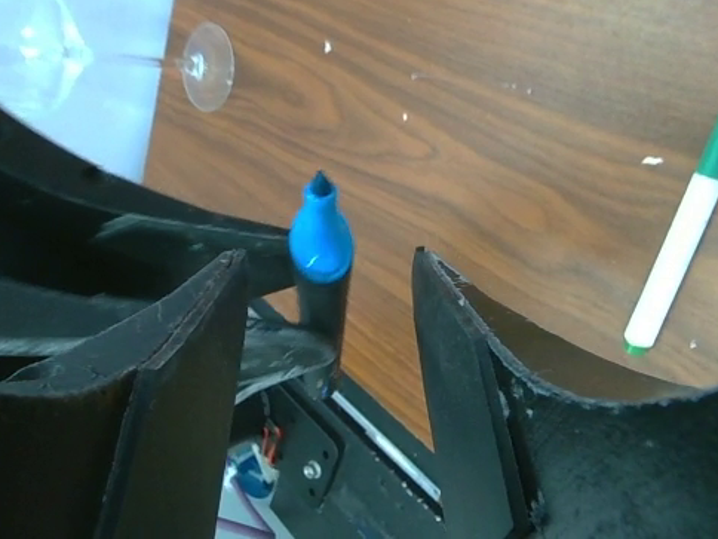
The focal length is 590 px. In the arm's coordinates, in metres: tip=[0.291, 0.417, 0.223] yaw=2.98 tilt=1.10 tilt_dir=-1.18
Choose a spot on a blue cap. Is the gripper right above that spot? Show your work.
Blue cap: at (319, 233)
Going straight down, the gripper lands at: (328, 261)
Offset right in the image ≈ 0.000 m
Offset up in the image ≈ 0.007 m
Image right, in the arm's axes = (cos(yaw), sin(yaw)) = (cos(2.98), sin(2.98)) = (-0.987, 0.161)
Image up, in the arm's axes = (-sin(yaw), cos(yaw)) = (-0.161, -0.987)
Move = offset right · image right + offset up · image up = 0.000 · (-0.987, 0.161) + 0.007 · (-0.161, -0.987) = (-0.001, -0.007) m
Goal = tip + move = (0.291, 0.417) + (-0.001, -0.007) = (0.290, 0.410) m
Distance to move = √((-0.001)² + (-0.007)²) = 0.007 m
Lined up (within 0.02 m)? 0.007 < 0.02, so yes
